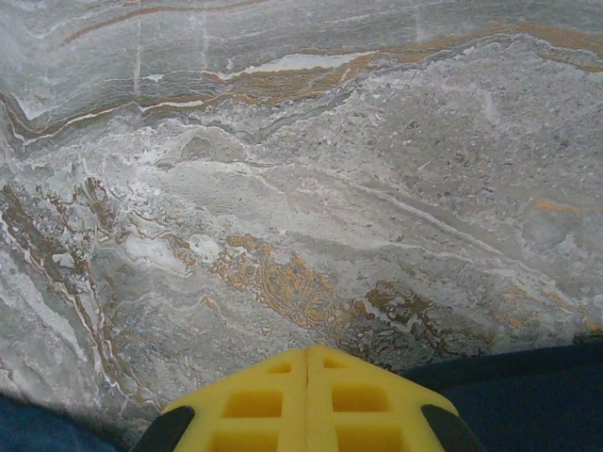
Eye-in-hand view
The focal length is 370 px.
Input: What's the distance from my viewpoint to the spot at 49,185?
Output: It's roughly 20.7 cm from the lens.
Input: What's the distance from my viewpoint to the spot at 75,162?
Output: It's roughly 20.0 cm from the lens.
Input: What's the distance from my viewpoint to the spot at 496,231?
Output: It's roughly 13.7 cm from the lens.
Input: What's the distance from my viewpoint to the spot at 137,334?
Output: It's roughly 19.2 cm from the lens.
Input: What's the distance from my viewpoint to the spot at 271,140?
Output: It's roughly 16.4 cm from the lens.
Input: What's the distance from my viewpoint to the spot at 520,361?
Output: It's roughly 13.5 cm from the lens.
